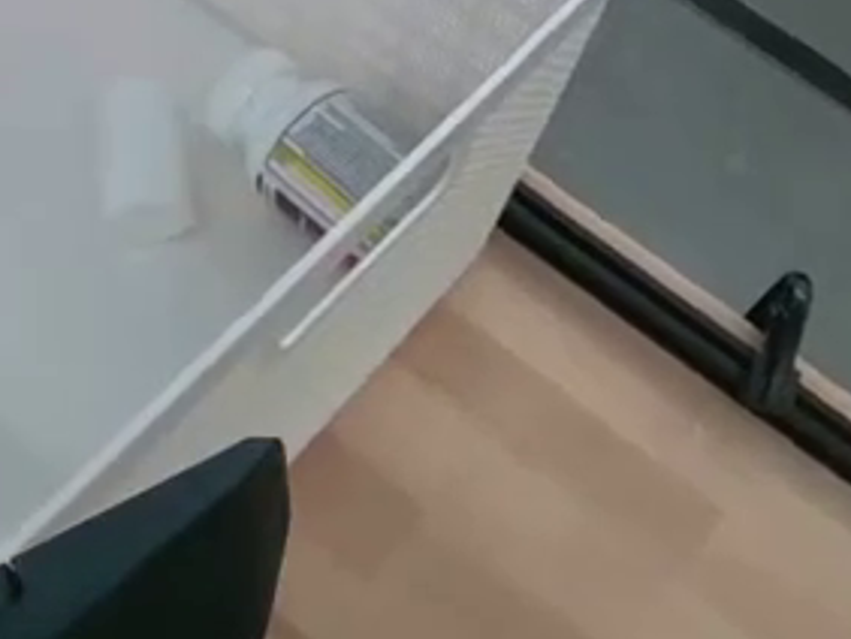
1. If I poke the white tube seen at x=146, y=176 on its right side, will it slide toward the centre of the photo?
No
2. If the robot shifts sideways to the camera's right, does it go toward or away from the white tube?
Away from
